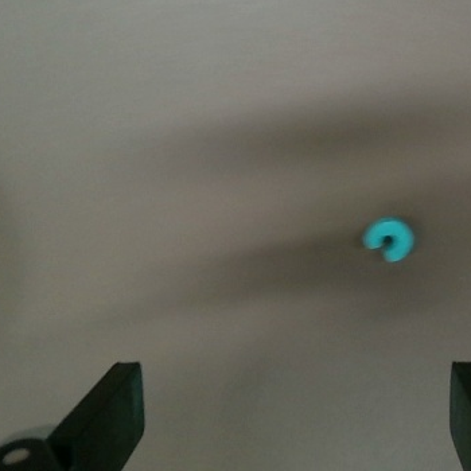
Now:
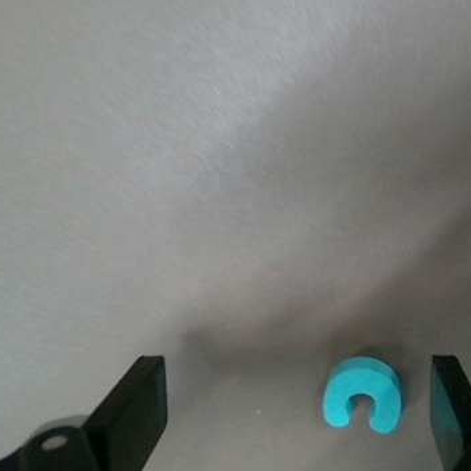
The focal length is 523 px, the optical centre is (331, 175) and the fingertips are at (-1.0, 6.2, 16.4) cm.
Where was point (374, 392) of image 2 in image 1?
[397, 235]
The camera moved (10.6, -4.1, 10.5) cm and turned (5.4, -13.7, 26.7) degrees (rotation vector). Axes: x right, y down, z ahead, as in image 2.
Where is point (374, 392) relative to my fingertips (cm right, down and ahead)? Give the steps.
Match in image 1: (397, 235)
Lens distortion: small
Corrected for the turn = (397, 235) rotated by (-5.4, 13.7, -26.7) degrees = (562, 220)
Shift in x = 562 - 374 = 188 px
Pixels from centre = 562 - 331 = 231 px
Depth = (focal length * move right - pixels from centre * move ahead) / shift = (523 * 10.6 - 231 * 10.5) / 188 = (5543.8 - 2425.5) / 188 = 3118.3 / 188 = 16.6 cm
Right of the camera = (x - centre x) * depth / focal length = (374 - 331) * 16.6 / 523 = 1.4 cm
Down from the camera = (y - centre y) * depth / focal length = (392 - 175) * 16.6 / 523 = 6.9 cm
Offset = (right, down, depth) - fingertips = (1.4, 6.9, 16.6) - (-1.0, 6.2, 16.4) = (2.4, 0.7, 0.2) cm
Between the fingers? maybe
